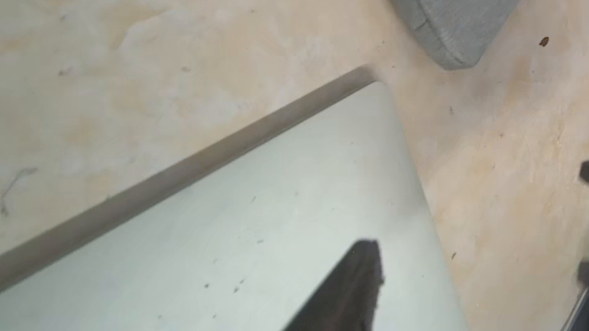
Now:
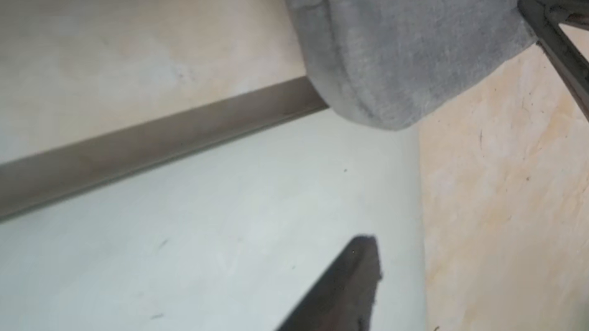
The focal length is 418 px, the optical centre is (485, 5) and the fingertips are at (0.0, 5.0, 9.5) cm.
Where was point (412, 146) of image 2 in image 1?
[395, 125]
